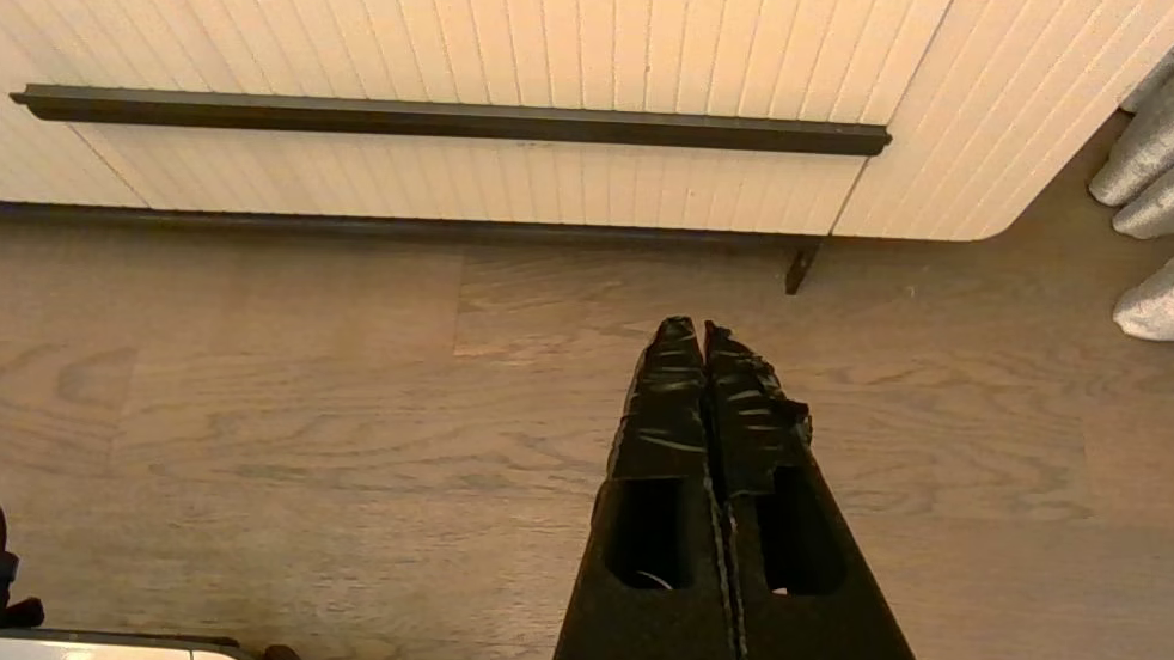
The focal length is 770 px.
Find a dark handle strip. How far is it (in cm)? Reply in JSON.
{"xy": [57, 103], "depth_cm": 51.7}
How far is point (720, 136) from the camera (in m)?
0.533
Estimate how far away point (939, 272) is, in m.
0.806
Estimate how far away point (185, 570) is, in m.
0.688
